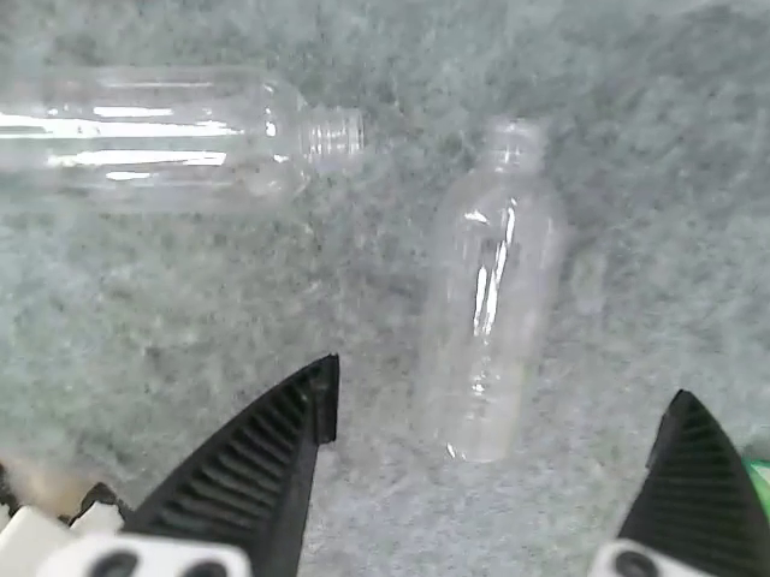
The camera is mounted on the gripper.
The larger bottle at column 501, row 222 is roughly 5 centimeters across.
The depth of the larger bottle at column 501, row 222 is 20 centimeters.
